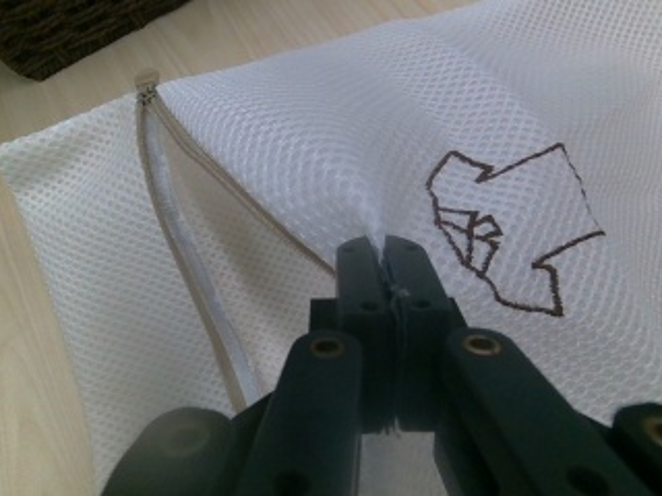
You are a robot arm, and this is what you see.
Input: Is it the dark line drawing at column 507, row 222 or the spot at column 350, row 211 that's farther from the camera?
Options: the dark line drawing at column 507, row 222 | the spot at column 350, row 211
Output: the dark line drawing at column 507, row 222
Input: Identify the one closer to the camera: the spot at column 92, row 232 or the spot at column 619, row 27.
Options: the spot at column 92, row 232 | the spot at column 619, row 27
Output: the spot at column 92, row 232
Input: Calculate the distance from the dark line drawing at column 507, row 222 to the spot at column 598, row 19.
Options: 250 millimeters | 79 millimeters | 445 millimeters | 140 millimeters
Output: 140 millimeters
